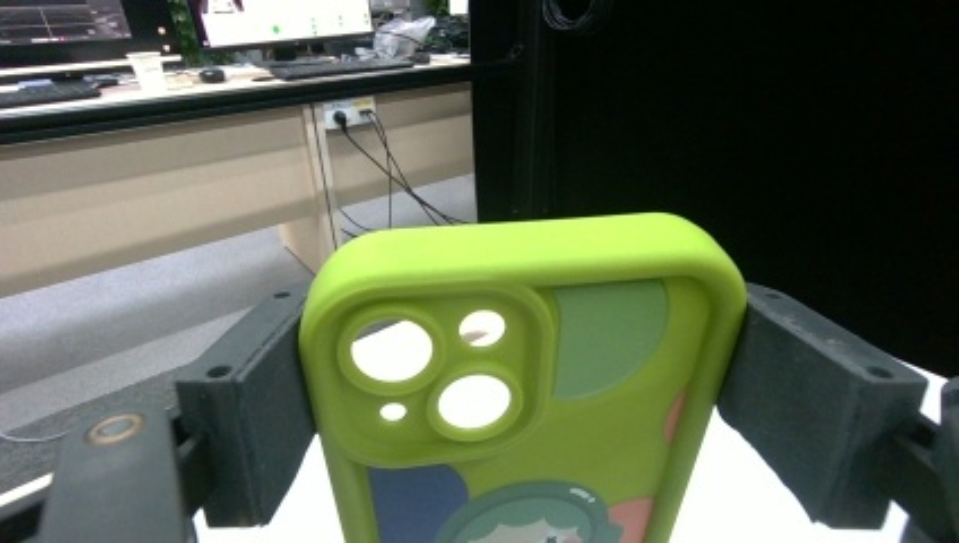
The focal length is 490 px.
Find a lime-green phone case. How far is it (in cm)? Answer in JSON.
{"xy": [516, 345], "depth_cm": 8.4}
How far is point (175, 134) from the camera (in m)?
1.299
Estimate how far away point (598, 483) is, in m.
0.102
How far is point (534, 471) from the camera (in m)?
0.097
